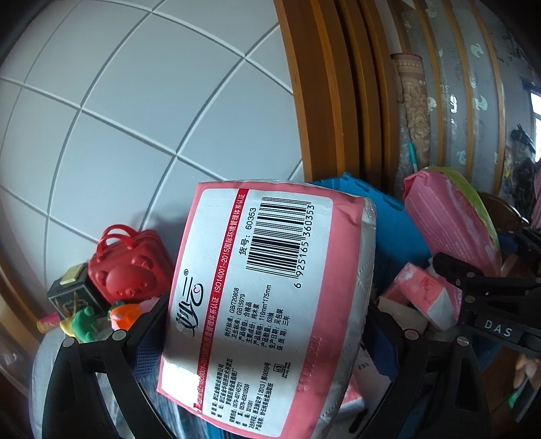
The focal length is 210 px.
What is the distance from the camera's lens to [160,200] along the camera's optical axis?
645 mm

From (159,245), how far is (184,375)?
604 mm

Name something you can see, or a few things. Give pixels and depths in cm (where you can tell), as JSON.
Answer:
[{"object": "pink-and-white tissue pack", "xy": [271, 287], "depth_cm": 7.7}, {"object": "tiled wall", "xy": [135, 118], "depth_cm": 49.5}, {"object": "red bear-shaped case", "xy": [132, 267], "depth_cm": 53.2}, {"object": "blue container", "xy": [379, 216]}, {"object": "black box", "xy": [71, 297]}]

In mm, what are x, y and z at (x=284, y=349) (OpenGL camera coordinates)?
(7, -45, -69)

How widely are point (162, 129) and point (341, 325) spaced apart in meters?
0.701

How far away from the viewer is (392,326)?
0.233 feet

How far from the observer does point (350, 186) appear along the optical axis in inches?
20.73

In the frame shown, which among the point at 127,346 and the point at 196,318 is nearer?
the point at 127,346

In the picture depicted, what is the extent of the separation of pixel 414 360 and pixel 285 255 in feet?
0.217

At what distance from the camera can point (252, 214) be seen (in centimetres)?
8.8

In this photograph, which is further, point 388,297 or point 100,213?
point 100,213

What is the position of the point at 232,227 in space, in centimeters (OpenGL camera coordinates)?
(-1.5, 0.1, -8.9)

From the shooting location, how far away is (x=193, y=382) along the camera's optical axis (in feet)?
0.235

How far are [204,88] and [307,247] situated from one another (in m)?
0.691

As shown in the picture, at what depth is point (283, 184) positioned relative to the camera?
92 mm

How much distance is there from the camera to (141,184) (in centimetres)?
59.7

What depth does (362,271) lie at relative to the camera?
74 mm
